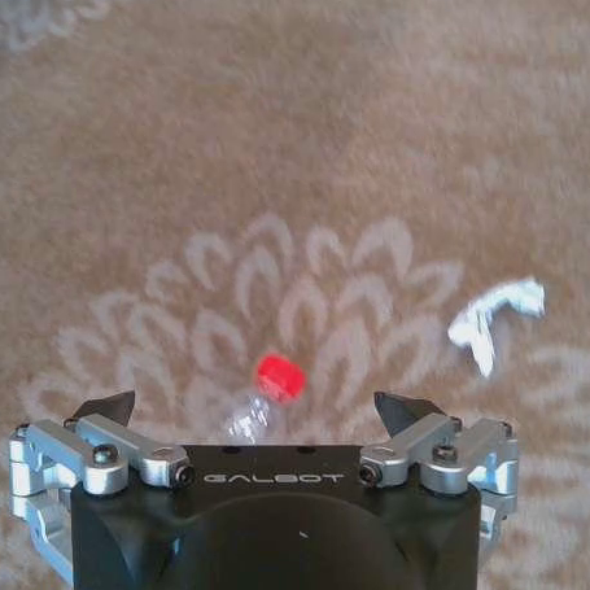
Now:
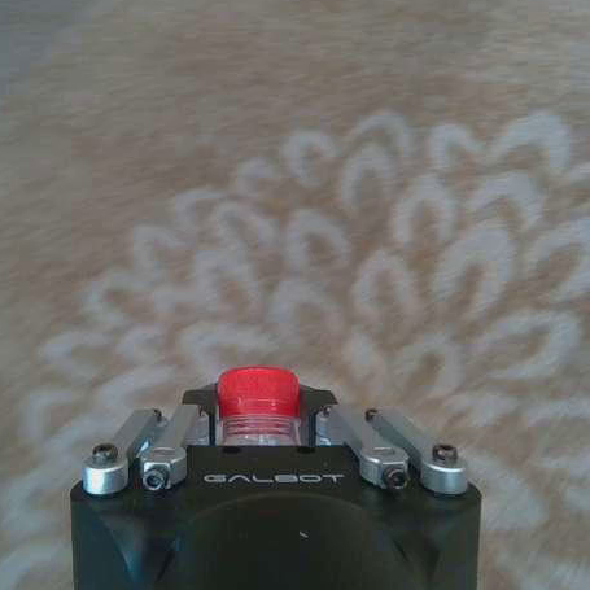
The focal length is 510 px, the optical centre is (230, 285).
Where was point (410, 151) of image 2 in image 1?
[291, 254]
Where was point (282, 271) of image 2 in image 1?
[191, 371]
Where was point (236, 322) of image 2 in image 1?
[157, 419]
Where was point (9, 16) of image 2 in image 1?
out of view
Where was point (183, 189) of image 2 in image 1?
[102, 292]
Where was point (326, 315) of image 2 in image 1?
[229, 409]
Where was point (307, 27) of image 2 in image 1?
[202, 124]
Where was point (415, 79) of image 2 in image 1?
[294, 183]
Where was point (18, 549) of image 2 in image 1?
out of view
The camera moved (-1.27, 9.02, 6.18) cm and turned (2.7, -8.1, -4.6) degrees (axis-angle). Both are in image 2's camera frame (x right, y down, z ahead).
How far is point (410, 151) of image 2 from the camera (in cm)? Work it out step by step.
In image 1: (291, 254)
Lens distortion: small
Without the rotation = (291, 254) rotated by (-2.7, 8.1, 4.6) degrees = (367, 286)
Disparity in y = 286 − 151 = 135 px
Pixels from centre = 286 − 285 = 1 px
Depth = (focal length × move down − pixels from centre × move ahead) ÷ disparity = (510 × 9.02 − 1 × 6.18) ÷ 135 = (4600.2 − 6.18) ÷ 135 = 4594.02 ÷ 135 = 34.0 cm
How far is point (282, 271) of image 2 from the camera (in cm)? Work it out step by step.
In image 1: (191, 371)
Lens distortion: small
Without the rotation = (191, 371) rotated by (-2.7, 8.1, 4.6) degrees = (255, 395)
Disparity in y = 395 − 271 = 124 px
Pixels from centre = 395 − 285 = 110 px
Depth = (focal length × move down − pixels from centre × move ahead) ÷ disparity = (510 × 9.02 − 110 × 6.18) ÷ 124 = (4600.2 − 679.8) ÷ 124 = 3920.4 ÷ 124 = 31.6 cm
